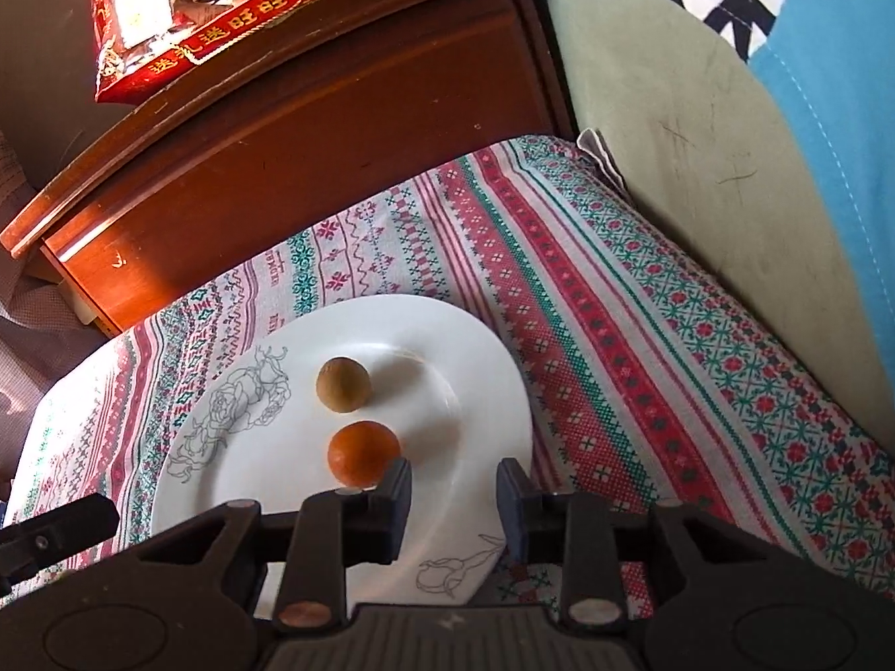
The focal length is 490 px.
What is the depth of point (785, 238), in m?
0.147
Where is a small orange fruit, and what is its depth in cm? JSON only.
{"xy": [364, 452], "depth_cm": 18.4}
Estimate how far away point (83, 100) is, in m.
0.550
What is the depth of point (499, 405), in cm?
19.5
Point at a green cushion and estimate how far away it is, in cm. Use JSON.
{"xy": [687, 127], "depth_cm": 18.7}
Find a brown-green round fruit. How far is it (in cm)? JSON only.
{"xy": [343, 384], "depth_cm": 22.1}
